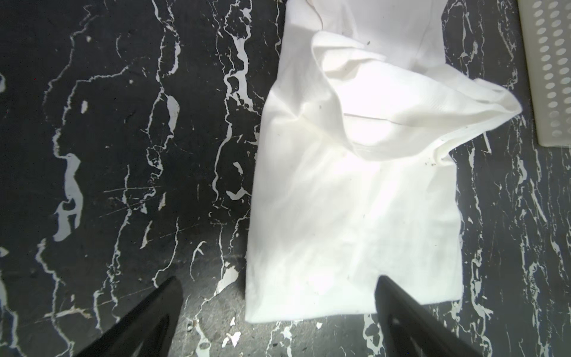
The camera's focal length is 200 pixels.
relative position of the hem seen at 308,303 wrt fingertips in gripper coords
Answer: 2.3 cm to the right; 7.0 cm down; 3.7 cm forward
